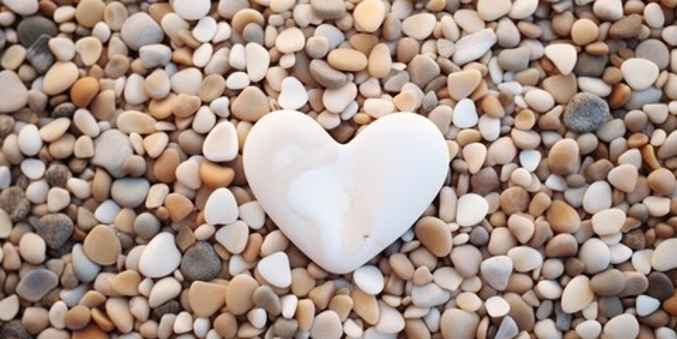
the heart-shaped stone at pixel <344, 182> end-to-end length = 70 millimetres
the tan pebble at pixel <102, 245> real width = 14 millimetres
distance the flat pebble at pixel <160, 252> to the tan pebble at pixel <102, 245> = 23 millimetres
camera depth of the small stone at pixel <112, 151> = 523 millimetres
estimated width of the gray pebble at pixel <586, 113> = 17 millimetres
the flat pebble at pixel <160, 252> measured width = 18 millimetres
